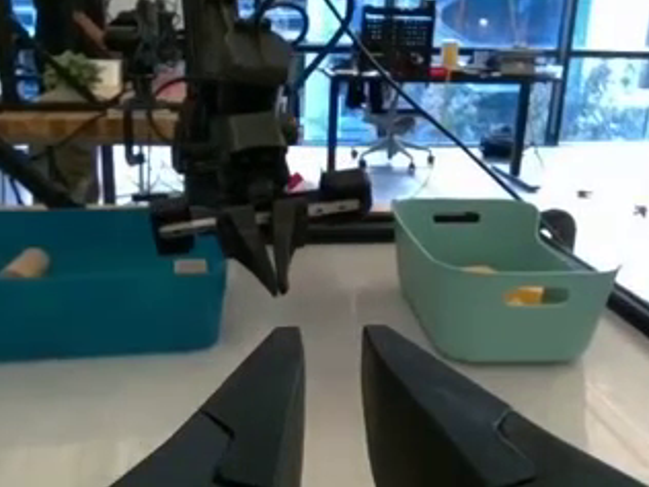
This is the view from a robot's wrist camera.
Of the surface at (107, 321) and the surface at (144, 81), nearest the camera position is the surface at (107, 321).
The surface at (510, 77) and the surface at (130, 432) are 4.14 m apart.
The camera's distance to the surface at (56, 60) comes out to 1.87 m.
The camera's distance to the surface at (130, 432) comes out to 0.40 m.
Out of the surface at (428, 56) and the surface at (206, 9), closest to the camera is the surface at (206, 9).
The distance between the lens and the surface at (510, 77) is 4.18 m.
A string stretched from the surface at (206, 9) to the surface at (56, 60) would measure 1.42 m.
